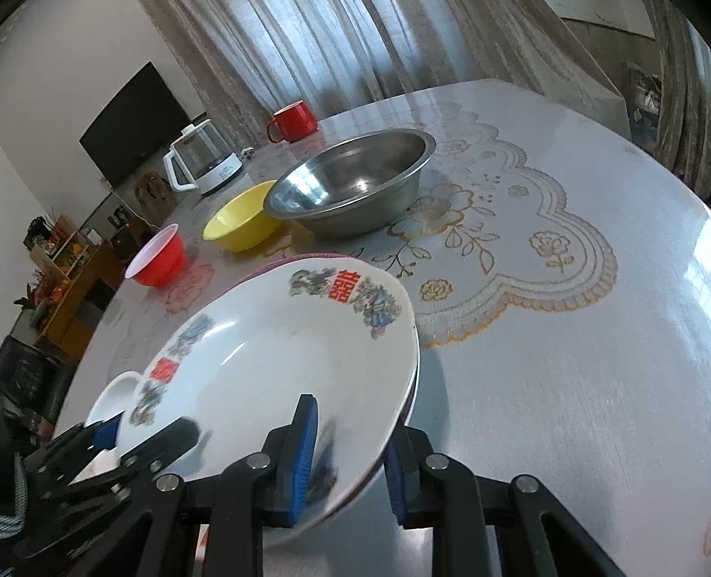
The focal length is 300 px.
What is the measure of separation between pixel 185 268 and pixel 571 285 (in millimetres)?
464

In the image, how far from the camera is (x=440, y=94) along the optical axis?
1.922 ft

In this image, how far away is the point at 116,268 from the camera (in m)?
2.296

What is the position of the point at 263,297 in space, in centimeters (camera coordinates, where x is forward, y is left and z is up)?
(19.8, 6.2, -0.5)

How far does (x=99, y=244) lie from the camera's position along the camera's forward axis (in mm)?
2200

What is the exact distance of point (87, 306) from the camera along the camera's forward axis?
7.042 feet

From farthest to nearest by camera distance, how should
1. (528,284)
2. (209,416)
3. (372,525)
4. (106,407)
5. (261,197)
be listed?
(261,197), (106,407), (528,284), (209,416), (372,525)

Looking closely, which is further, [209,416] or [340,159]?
[340,159]

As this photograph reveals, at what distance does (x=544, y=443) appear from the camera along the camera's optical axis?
0.109 m

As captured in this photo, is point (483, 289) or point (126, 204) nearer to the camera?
point (483, 289)

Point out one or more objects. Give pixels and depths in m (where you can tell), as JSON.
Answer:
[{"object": "dragon plate", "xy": [274, 363], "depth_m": 0.170}, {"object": "pink-rimmed plate", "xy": [410, 398]}]

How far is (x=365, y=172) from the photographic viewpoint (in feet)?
1.058

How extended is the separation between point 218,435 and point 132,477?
0.059 m

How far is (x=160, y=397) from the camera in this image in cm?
15.4

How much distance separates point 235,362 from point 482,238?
19.9 cm

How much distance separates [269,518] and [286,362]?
11.4cm

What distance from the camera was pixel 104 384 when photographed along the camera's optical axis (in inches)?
11.50

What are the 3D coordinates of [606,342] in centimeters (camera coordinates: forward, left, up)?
(12.7, -14.4, -2.5)
